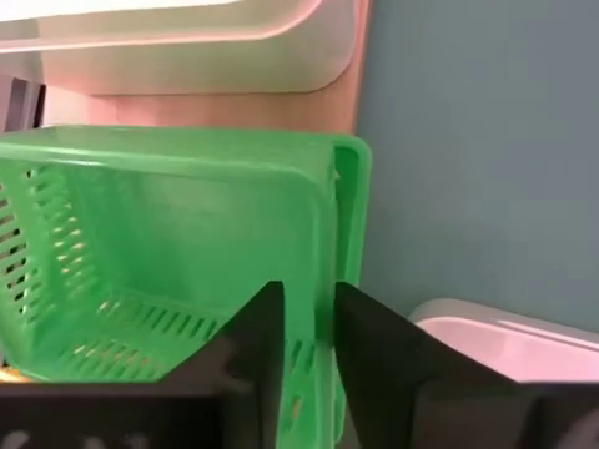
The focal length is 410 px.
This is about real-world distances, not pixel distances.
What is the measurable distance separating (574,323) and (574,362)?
2.0cm

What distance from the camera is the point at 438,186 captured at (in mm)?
233

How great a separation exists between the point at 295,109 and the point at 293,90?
0.012 metres

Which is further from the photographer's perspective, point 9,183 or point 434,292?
point 434,292

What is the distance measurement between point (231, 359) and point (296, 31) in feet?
0.343

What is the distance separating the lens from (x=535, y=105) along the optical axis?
22.0 cm

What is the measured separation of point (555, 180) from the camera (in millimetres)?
218

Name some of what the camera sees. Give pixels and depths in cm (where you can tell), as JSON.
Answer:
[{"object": "shelf", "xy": [242, 111], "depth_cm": 22.0}, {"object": "white basket", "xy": [518, 343]}]

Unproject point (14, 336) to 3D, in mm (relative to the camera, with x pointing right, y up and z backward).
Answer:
(-133, -52, -177)

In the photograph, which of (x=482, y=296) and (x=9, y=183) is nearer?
(x=9, y=183)

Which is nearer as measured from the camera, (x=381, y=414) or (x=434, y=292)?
(x=381, y=414)

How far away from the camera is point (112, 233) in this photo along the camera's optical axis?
204 mm

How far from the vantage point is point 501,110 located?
0.224 metres

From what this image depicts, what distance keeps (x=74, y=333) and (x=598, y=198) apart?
0.274m

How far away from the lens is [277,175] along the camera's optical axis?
3.60 inches

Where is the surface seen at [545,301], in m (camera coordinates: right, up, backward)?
(0.130, -0.041, -0.221)

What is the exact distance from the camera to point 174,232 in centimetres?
19.6

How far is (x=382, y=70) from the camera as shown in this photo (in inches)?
9.41
